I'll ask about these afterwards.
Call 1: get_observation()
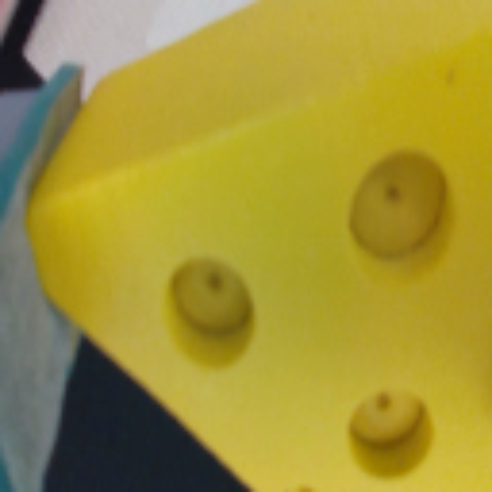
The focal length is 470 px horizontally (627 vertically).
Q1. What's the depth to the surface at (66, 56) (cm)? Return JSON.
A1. {"value_cm": 21.5}

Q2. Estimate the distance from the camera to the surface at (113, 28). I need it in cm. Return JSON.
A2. {"value_cm": 21.5}

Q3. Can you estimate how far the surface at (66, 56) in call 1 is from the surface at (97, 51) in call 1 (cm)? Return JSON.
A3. {"value_cm": 1.4}

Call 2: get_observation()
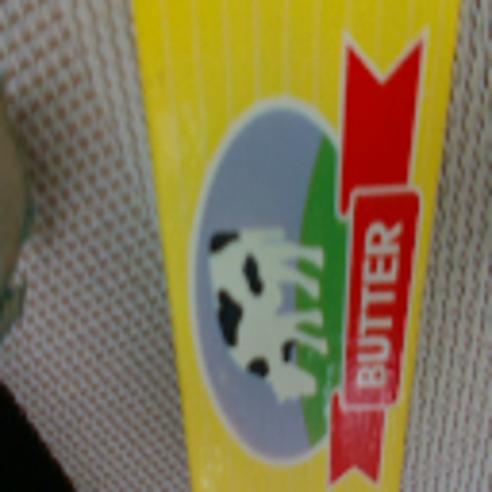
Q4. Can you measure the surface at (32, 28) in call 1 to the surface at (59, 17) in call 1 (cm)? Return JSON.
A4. {"value_cm": 1.3}

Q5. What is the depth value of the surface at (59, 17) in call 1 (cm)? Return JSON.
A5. {"value_cm": 21.0}

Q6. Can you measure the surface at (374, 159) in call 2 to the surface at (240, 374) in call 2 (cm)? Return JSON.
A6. {"value_cm": 3.4}

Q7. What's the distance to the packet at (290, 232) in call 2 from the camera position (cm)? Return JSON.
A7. {"value_cm": 6.6}

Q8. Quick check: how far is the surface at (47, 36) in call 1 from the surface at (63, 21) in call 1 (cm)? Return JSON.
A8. {"value_cm": 0.9}

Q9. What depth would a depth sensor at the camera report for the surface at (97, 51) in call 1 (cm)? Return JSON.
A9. {"value_cm": 21.7}

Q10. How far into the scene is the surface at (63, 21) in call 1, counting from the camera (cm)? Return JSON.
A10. {"value_cm": 21.1}

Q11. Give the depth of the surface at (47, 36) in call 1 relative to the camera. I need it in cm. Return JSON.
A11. {"value_cm": 21.1}

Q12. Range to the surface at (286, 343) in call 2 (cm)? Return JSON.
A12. {"value_cm": 7.4}

